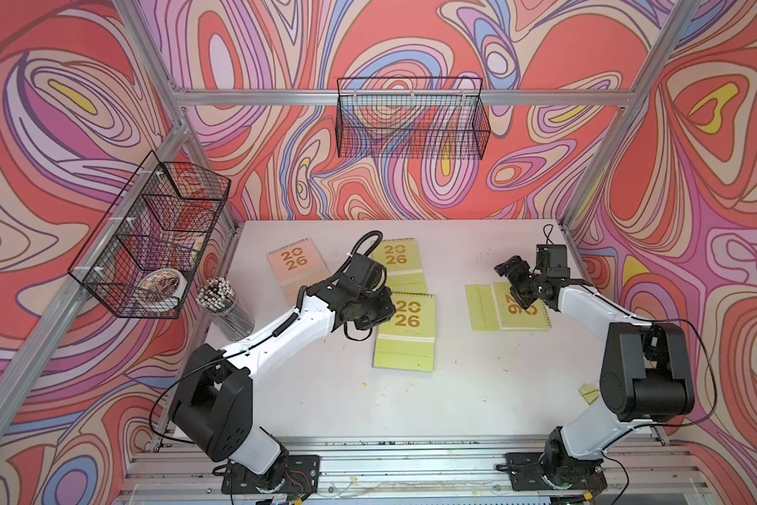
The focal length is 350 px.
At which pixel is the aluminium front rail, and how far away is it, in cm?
(365, 483), 74.2 cm
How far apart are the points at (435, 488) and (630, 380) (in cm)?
47.5
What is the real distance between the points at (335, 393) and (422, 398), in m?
0.217
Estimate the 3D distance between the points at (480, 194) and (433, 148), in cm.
24.5
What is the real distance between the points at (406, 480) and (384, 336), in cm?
32.3
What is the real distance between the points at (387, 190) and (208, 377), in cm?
83.3
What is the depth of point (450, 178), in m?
1.140
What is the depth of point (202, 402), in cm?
45.7
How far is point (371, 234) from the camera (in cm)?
68.5
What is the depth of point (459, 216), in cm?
124.6
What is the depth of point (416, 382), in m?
0.880
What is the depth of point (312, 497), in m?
0.727
